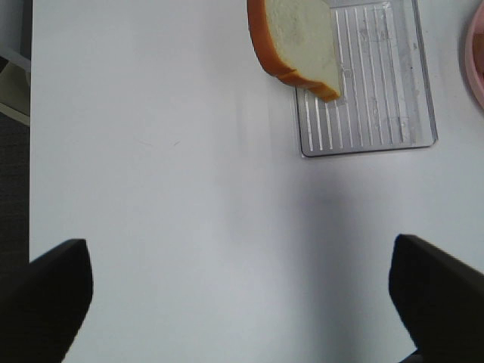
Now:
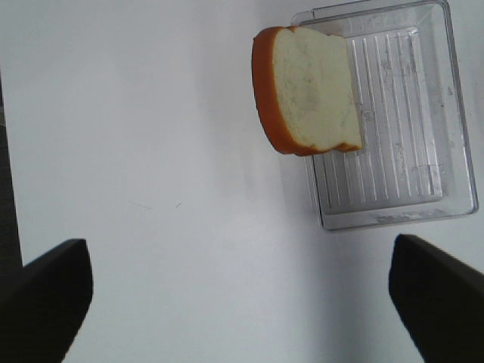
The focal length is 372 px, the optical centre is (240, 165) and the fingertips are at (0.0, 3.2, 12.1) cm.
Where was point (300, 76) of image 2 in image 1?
[287, 12]
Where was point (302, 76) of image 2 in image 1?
[289, 12]
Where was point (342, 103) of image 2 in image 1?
[324, 51]
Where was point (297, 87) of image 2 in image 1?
[284, 19]
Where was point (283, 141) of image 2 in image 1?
[269, 56]
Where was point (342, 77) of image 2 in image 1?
[325, 32]
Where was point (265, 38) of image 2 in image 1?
out of view
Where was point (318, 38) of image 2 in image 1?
out of view
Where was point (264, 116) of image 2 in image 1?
[254, 33]
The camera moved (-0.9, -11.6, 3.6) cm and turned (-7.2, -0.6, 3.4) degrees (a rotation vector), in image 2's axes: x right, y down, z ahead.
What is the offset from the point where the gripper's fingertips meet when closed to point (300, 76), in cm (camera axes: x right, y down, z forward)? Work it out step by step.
Same point in image 1: (287, 12)
Lens distortion: small
Without the rotation = (287, 12) rotated by (7.2, 0.6, -3.4) degrees = (283, -49)
Shift in y = -49 - 76 = -125 px
Pixels from centre = -49 - 165 = -214 px
Depth = (focal length * move down - pixels from centre * move ahead) / shift = (372 * (-11.6) - (-214) * 3.6) / (-125) = (-4315.2 - (-770.4)) / (-125) = -3544.8 / (-125) = 28.4 cm
Right of the camera = (x - centre x) * depth / focal length = (300 - 240) * 28.4 / 372 = 4.6 cm
Down from the camera = (y - centre y) * depth / focal length = (76 - 165) * 28.4 / 372 = -6.8 cm
From the fingertips = (right, down, depth) - fingertips = (4.6, -6.8, 28.4) - (0.0, 3.2, 12.1) = (4.6, -10.0, 16.3) cm
Between the fingers? no
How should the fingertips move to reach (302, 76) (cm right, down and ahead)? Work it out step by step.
Same point in image 1: (289, 12)
Lens distortion: small
Without the rotation = (289, 12) rotated by (7.2, 0.6, -3.4) degrees = (285, -49)
Shift in y = -49 - 76 = -125 px
Pixels from centre = -49 - 165 = -214 px
Depth = (focal length * move down - pixels from centre * move ahead) / shift = (372 * (-11.6) - (-214) * 3.6) / (-125) = (-4315.2 - (-770.4)) / (-125) = -3544.8 / (-125) = 28.4 cm
Right of the camera = (x - centre x) * depth / focal length = (302 - 240) * 28.4 / 372 = 4.7 cm
Down from the camera = (y - centre y) * depth / focal length = (76 - 165) * 28.4 / 372 = -6.8 cm
From the fingertips = (right, down, depth) - fingertips = (4.7, -6.8, 28.4) - (0.0, 3.2, 12.1) = (4.7, -10.0, 16.3) cm
Between the fingers? no
